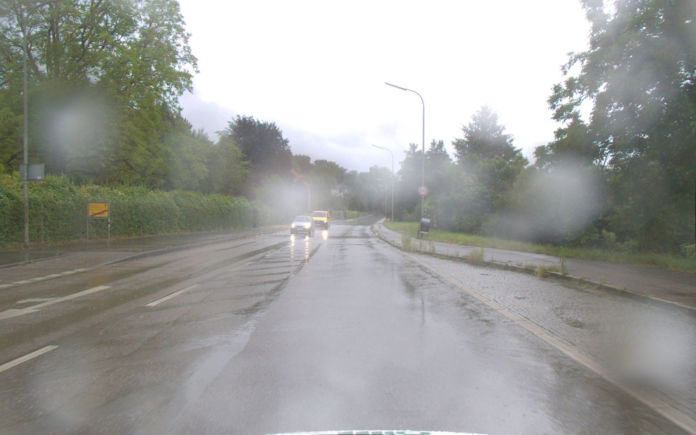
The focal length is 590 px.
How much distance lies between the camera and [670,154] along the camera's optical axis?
20.4 meters

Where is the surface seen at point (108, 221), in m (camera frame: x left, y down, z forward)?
(11.76, 0.35, 28.06)

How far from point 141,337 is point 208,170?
3581 cm

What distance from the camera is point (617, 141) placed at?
62.2ft

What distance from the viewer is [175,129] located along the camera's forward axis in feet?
156

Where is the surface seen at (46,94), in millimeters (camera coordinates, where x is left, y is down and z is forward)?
(18749, -6928, 35693)

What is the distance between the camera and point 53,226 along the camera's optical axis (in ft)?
76.3

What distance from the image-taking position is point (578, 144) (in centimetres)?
2145

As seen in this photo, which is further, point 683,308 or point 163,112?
point 163,112

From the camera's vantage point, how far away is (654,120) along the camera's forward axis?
18.9 metres

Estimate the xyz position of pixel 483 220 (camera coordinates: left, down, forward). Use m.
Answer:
(-7.72, 0.37, 34.70)

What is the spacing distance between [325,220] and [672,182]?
1813 inches

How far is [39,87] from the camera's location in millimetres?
36807

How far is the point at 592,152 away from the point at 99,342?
60.9 ft

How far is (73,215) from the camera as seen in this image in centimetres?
2478

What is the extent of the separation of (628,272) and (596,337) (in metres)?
8.34

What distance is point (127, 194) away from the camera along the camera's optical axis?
30.4 m

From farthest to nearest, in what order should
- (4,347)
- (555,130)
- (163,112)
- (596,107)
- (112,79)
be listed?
(163,112), (112,79), (555,130), (596,107), (4,347)

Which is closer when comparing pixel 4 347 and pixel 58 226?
pixel 4 347

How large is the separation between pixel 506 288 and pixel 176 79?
32138mm

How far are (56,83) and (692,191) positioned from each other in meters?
34.9

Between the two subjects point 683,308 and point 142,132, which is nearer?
point 683,308

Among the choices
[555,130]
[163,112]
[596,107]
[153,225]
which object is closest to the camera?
[596,107]
